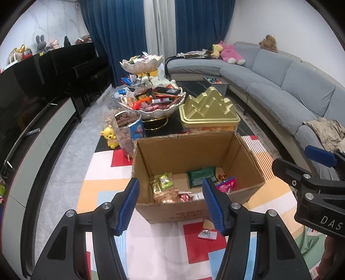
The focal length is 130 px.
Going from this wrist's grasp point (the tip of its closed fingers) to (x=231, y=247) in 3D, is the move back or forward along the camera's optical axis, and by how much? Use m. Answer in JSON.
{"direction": "back", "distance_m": 0.084}

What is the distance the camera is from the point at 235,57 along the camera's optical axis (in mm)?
1653

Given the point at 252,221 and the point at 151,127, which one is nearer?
the point at 252,221

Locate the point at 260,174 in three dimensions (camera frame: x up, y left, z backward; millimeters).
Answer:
(-52, -167, -204)

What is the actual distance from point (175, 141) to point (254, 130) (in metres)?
1.168

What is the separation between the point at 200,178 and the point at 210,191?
10.42 inches

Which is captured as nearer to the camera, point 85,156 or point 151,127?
point 151,127

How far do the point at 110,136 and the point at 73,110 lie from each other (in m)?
1.350

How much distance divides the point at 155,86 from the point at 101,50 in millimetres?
2330

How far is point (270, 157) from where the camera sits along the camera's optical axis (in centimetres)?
40.8

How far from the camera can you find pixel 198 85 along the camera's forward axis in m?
0.920

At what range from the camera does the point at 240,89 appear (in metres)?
1.264

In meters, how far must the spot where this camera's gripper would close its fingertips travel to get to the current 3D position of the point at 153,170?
0.235

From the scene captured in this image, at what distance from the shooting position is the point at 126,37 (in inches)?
66.62

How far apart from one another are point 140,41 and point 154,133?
7.524ft

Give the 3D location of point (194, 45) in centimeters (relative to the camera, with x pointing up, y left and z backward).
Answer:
(197.3, -45.9, -200.7)

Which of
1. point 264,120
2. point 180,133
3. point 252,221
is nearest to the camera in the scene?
point 252,221

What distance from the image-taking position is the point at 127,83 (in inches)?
31.36

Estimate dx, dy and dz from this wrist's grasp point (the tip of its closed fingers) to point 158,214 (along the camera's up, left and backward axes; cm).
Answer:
(-9.0, 2.3, -8.9)

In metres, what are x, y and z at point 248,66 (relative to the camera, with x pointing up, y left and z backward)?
(1.295, -1.266, -1.603)

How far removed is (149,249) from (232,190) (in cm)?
25.0

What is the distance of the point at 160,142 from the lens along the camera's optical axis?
0.289 metres

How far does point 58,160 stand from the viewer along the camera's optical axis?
1.000m

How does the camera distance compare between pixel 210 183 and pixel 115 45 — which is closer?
pixel 210 183

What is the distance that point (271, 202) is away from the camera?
0.286 meters

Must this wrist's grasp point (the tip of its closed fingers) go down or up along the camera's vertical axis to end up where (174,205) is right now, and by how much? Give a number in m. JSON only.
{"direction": "down", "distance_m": 0.056}

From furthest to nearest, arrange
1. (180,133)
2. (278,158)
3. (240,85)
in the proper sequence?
(240,85) > (180,133) > (278,158)
